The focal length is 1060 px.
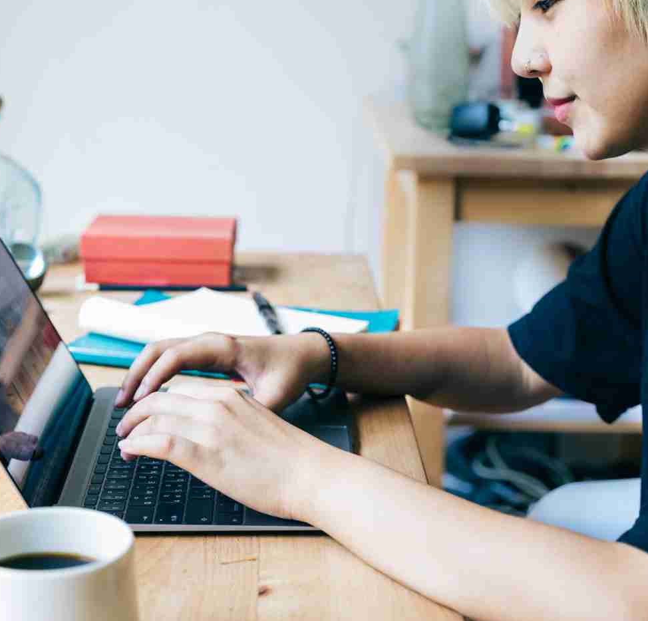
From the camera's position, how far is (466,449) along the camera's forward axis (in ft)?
7.95

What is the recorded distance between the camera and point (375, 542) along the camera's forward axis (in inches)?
25.7

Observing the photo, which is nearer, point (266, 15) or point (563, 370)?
point (563, 370)

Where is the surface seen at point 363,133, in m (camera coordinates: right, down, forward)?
(0.08, -0.38, 2.27)

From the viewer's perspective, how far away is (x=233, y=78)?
2.22 meters

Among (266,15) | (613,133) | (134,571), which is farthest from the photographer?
(266,15)

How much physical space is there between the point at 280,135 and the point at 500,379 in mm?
1272

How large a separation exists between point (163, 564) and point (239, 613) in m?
0.07

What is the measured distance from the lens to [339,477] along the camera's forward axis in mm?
696

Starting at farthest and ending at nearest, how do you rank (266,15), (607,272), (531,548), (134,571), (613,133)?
1. (266,15)
2. (607,272)
3. (613,133)
4. (531,548)
5. (134,571)

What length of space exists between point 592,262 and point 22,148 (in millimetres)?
1492

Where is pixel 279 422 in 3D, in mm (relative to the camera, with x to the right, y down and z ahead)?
(-32, 80, 758)

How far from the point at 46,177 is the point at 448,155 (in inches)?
39.2

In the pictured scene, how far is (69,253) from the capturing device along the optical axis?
58.1 inches

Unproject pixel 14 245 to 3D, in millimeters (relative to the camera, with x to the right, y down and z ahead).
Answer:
(-370, -78, 1271)

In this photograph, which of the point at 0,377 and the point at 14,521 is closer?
the point at 14,521

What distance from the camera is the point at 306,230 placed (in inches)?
91.5

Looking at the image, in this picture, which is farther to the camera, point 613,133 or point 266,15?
point 266,15

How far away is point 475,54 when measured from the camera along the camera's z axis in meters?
2.09

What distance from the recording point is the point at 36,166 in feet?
7.33

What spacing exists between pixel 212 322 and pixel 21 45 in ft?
4.15

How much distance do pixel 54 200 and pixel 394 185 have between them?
741 millimetres

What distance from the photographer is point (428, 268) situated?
5.59 feet
